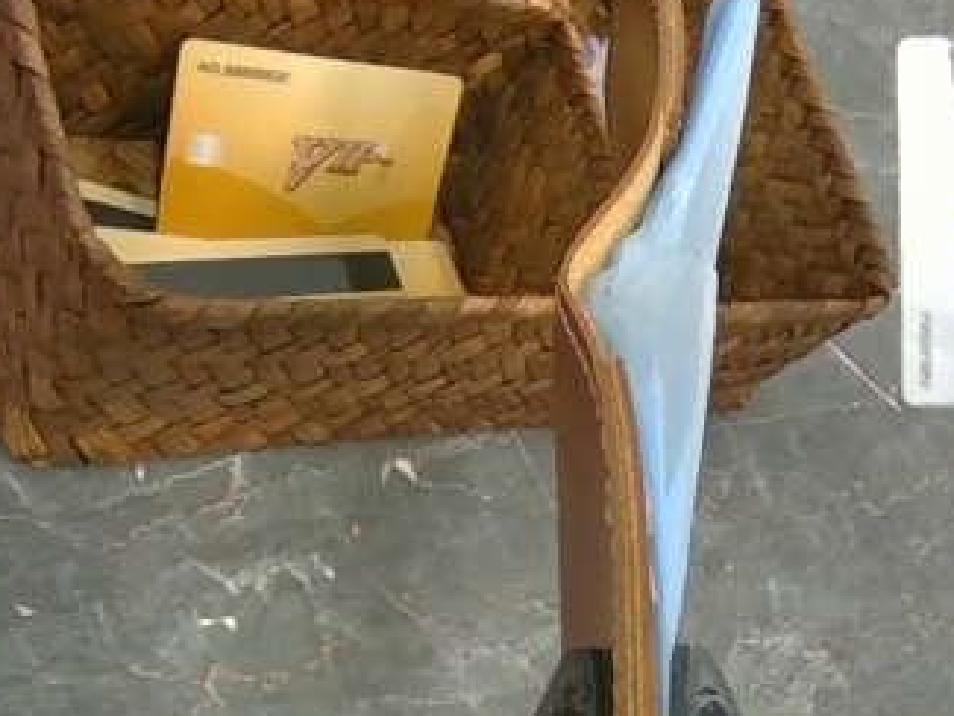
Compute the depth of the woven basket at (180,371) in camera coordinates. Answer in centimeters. 27.1 centimeters
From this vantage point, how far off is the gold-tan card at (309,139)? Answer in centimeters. 34.4 centimeters
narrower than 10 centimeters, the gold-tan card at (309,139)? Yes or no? yes
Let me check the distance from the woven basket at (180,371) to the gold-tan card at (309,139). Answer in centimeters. 10.2 centimeters
